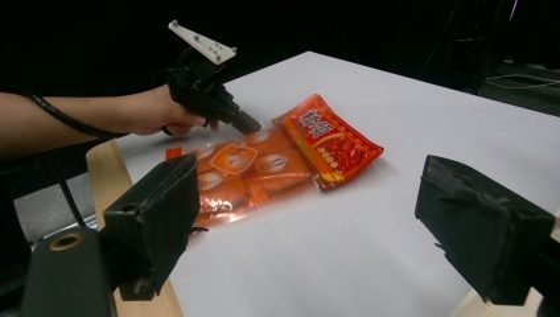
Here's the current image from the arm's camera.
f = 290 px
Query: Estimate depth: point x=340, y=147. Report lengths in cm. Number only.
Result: 35.7
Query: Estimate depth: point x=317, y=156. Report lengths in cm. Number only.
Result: 35.9
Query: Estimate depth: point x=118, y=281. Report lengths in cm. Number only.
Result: 6.9
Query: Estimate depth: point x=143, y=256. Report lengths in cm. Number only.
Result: 6.7
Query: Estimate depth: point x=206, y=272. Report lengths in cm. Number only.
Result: 27.1
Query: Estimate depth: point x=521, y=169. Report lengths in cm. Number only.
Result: 31.3
